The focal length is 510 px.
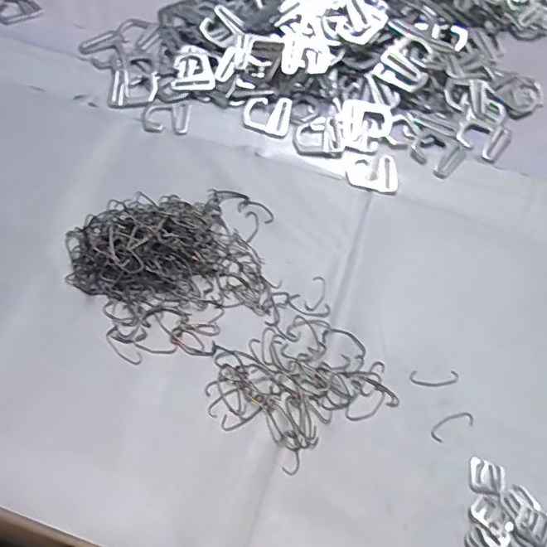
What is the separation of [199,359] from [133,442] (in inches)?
3.25

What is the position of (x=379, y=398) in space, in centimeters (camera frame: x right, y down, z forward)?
(8.7, 10.2, 42.2)

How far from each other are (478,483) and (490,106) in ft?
1.294

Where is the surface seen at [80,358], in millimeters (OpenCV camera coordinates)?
(-161, 71, 430)

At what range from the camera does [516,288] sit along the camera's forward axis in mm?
466

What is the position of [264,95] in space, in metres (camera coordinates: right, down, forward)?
(-0.010, -0.196, 0.566)

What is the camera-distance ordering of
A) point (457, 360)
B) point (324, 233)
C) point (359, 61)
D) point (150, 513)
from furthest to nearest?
point (359, 61), point (324, 233), point (457, 360), point (150, 513)

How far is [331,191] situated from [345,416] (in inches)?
8.80

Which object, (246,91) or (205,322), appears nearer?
(205,322)

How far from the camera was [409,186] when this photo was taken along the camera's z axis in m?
0.522

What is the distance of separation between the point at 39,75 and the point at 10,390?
14.26 inches

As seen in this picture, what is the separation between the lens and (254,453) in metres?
0.397

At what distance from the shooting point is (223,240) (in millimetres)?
483

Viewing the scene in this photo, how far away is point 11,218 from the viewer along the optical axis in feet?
1.598

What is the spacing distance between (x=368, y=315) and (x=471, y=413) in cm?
11.5

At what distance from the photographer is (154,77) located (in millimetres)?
580

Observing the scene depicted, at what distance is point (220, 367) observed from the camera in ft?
1.412

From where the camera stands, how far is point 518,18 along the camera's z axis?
2.094ft

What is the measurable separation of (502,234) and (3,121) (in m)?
0.520

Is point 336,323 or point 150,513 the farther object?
point 336,323

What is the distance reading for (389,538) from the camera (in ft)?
1.225

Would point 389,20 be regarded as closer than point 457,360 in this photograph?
No

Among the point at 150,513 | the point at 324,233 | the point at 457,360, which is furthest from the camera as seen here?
the point at 324,233
